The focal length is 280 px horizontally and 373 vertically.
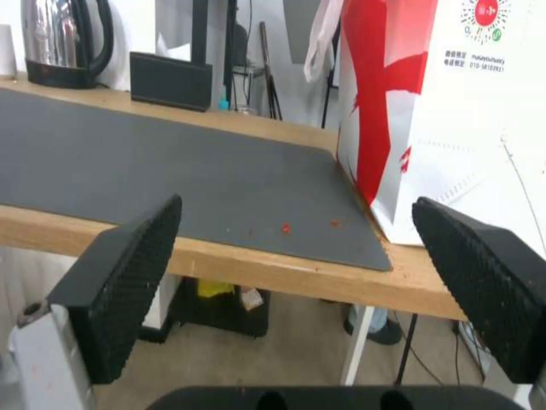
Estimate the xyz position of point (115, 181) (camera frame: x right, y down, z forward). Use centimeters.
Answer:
(-18.9, -1.9, 33.4)

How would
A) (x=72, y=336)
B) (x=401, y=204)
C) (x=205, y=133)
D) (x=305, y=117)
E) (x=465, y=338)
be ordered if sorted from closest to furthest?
(x=72, y=336) < (x=401, y=204) < (x=205, y=133) < (x=465, y=338) < (x=305, y=117)

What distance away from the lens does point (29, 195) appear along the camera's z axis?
11.03 inches

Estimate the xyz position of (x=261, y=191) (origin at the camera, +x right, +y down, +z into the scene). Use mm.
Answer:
(-14, -13, 382)

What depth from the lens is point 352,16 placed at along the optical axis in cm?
35.5

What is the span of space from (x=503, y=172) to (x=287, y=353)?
3.983ft

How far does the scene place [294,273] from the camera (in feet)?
0.823

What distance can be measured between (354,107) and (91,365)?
360 millimetres

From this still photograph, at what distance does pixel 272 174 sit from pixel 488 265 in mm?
373

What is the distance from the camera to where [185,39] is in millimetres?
1004

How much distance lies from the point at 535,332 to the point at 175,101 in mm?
823

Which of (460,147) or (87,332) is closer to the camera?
(87,332)

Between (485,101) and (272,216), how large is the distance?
0.778 ft

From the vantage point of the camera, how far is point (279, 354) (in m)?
1.327

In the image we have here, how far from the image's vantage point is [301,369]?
128.9 centimetres

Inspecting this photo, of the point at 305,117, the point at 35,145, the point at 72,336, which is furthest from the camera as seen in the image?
the point at 305,117

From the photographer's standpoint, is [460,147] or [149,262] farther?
[460,147]

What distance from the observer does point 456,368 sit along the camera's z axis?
4.651ft

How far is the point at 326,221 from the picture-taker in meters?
0.333

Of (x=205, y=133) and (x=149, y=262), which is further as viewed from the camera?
(x=205, y=133)

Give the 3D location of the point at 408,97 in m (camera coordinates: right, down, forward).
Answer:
(0.144, -0.083, 0.287)

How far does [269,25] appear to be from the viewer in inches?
105.39

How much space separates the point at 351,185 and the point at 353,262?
21.1 centimetres
